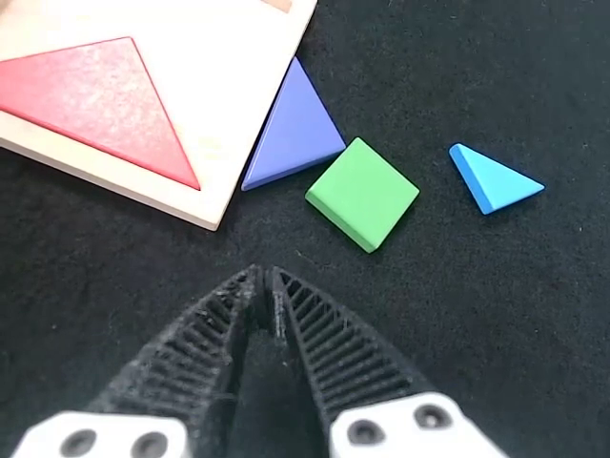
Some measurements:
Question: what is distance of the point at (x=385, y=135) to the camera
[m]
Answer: Somewhere near 0.197 m.

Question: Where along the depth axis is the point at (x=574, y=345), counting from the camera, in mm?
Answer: 187 mm.

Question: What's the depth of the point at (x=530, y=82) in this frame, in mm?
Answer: It's about 231 mm away.

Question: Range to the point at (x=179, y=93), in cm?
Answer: It's roughly 17.4 cm from the lens.

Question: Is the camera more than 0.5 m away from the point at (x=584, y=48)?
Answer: nope

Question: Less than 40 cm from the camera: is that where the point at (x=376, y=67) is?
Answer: yep

